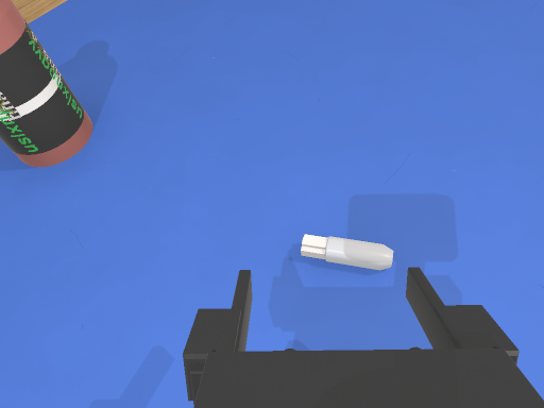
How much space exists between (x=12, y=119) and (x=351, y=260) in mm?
252

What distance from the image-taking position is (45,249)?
0.288 meters

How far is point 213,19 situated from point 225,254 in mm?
272

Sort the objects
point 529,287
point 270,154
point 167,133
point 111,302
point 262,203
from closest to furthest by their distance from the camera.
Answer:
point 529,287 → point 111,302 → point 262,203 → point 270,154 → point 167,133

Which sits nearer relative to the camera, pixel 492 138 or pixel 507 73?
pixel 492 138

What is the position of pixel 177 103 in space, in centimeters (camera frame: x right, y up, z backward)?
(-8.1, 8.6, -35.7)

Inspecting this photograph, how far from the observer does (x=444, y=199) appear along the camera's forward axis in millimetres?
270

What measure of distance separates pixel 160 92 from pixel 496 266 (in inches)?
11.58

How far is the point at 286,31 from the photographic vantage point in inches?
15.61

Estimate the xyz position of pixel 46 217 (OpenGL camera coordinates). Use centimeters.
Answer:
(-16.5, -1.0, -30.4)

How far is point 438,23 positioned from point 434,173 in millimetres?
173

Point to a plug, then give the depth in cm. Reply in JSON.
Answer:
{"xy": [347, 252], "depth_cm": 24.2}

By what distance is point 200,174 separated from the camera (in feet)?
1.012

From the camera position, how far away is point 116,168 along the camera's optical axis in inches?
12.71

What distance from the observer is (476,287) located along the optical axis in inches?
9.25

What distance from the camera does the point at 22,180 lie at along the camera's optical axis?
0.329m

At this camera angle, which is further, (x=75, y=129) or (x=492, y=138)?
(x=75, y=129)

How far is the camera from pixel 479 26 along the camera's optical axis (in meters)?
0.364
